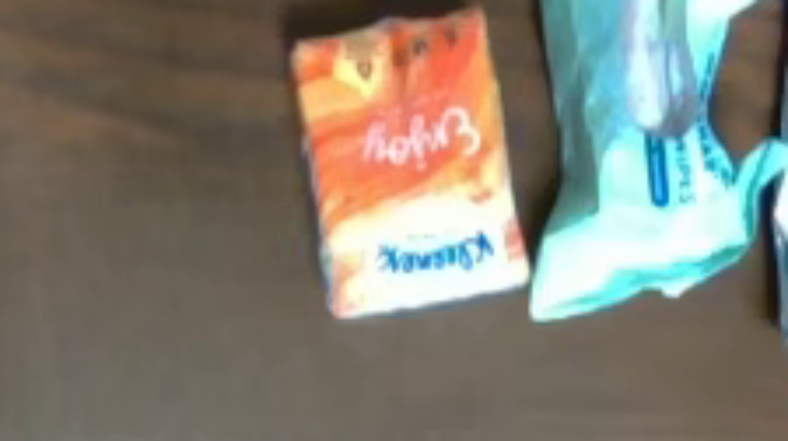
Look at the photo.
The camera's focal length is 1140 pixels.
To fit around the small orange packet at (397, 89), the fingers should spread 5 cm.
